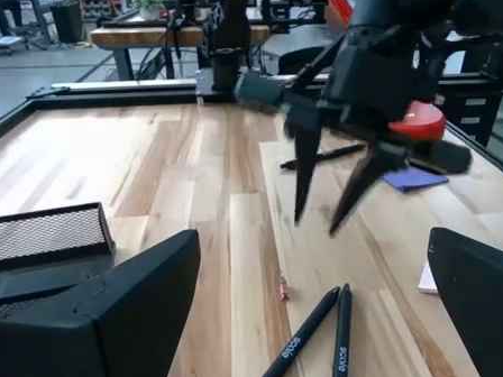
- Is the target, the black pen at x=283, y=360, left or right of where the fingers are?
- left
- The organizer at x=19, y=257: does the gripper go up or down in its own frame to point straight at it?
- down
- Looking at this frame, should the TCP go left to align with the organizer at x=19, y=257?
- yes
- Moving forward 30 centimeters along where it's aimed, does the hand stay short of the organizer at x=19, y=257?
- no
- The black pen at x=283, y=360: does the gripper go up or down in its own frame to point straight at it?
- down
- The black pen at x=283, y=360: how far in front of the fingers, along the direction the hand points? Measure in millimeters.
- 96 millimeters
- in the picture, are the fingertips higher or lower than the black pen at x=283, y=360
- higher
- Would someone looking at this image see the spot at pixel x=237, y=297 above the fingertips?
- no
